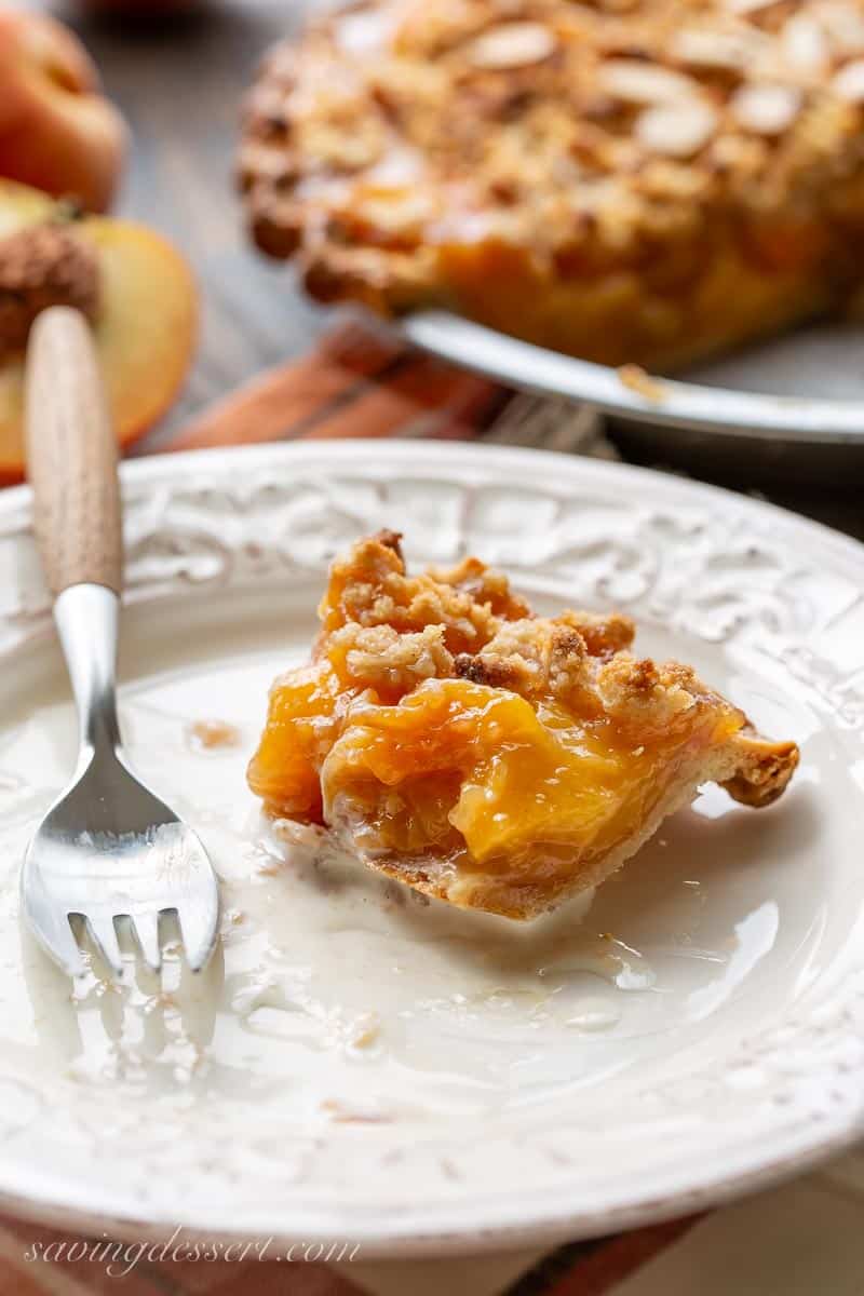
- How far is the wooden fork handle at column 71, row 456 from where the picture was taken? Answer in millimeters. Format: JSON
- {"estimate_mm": 386}
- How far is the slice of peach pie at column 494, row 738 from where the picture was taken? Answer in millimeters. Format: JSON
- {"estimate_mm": 319}
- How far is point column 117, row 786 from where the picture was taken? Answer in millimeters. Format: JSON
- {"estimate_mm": 338}
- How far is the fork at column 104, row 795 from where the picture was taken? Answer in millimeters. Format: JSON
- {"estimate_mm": 336}
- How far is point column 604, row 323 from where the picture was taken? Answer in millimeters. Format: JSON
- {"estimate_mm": 546}
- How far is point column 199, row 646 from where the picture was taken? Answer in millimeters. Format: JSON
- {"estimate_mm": 380}
